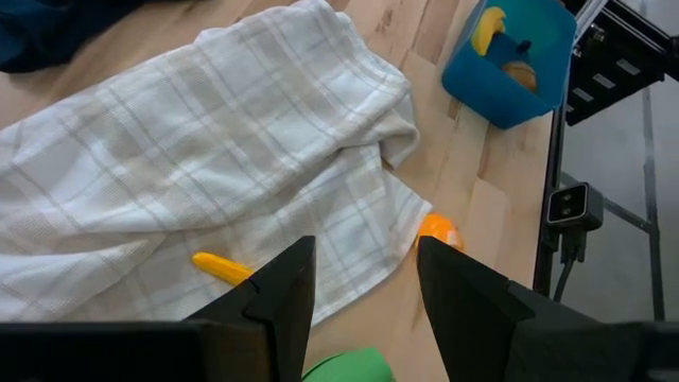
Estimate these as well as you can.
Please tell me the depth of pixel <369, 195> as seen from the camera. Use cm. Roughly 32 cm.
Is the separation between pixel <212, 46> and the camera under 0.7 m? yes
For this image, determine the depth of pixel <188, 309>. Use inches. 10 in from the camera.
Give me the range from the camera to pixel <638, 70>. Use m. Somewhere near 0.63 m.
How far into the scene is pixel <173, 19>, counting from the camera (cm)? That's 33 cm.
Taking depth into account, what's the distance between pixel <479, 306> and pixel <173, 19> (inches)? 15 in or so.
